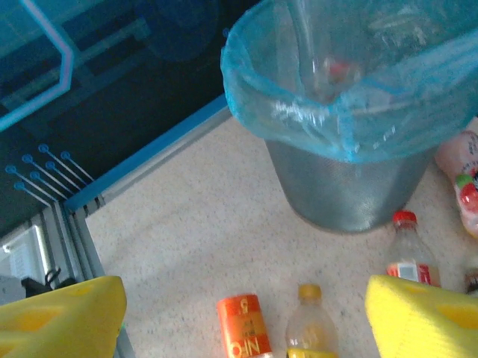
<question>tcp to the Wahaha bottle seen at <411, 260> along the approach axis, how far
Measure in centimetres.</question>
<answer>21.4 centimetres</answer>
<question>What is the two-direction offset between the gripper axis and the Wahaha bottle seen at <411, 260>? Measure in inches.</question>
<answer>right: 8.3 inches, down: 6.9 inches</answer>
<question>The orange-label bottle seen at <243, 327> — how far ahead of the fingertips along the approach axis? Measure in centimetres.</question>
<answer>17.9 centimetres</answer>
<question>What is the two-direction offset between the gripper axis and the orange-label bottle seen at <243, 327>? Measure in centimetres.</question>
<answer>right: 0.1 centimetres, down: 25.5 centimetres</answer>
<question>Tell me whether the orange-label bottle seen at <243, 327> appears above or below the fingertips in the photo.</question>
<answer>below</answer>
